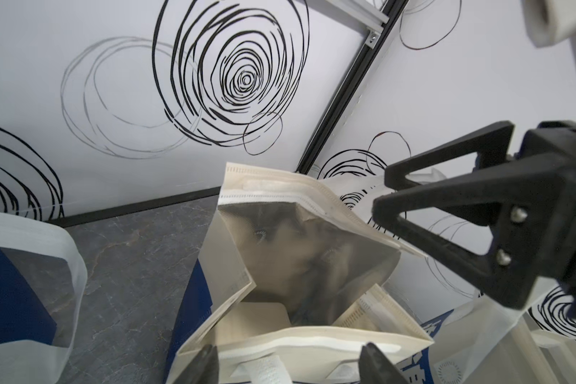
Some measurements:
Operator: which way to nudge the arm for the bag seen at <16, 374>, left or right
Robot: left
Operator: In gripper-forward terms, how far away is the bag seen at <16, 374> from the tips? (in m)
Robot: 0.020
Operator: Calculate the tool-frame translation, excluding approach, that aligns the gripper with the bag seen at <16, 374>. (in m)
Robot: left 0.152, down 0.045
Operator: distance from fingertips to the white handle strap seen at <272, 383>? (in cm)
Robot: 4.4
